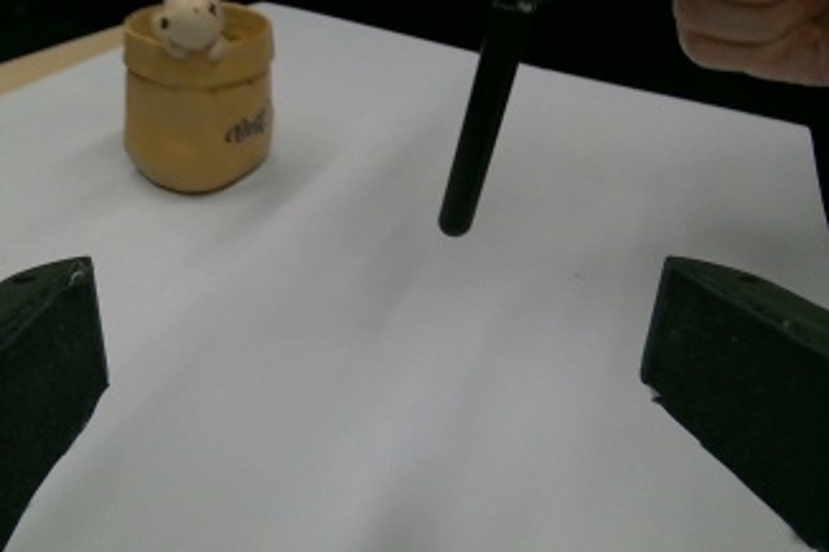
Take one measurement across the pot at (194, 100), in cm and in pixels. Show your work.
Physical size ≈ 7.4 cm
Edges: (124, 99), (269, 96)
Size in the image = sqrt((269 - 124)^2 + (99 - 96)^2) = 145 px
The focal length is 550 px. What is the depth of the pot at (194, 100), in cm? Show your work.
Distance = focal length * physical size / size in the image = 550 * 7.4 / 145 = 28.1 cm
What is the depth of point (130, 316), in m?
0.231
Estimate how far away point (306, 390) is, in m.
0.210
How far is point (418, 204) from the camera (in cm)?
31.2
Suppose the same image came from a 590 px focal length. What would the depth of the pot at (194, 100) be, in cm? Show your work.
Distance = focal length * physical size / size in the image = 590 * 7.4 / 145 = 30.1 cm
